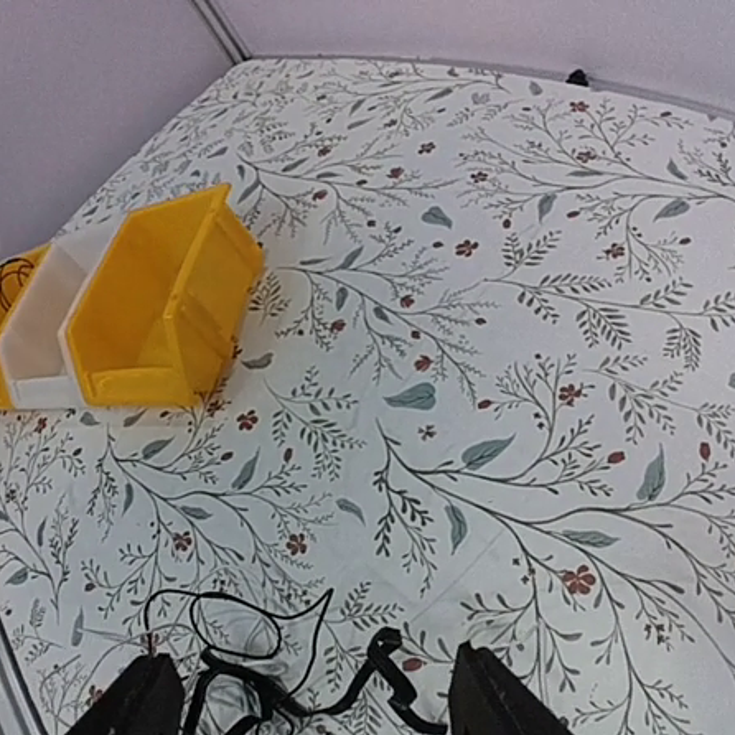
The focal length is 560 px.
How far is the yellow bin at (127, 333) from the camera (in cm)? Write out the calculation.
Physical span ≈ 18.9 cm
Edges: (113, 404), (228, 195)
Span in pixels = √((228 − 113)² + (404 − 195)²) = 239 px
Depth = focal length × physical span / span in pixels = 560 × 18.9 / 239 = 44.3 cm
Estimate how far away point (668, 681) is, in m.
0.198
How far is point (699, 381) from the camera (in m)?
0.260
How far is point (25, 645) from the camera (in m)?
0.384
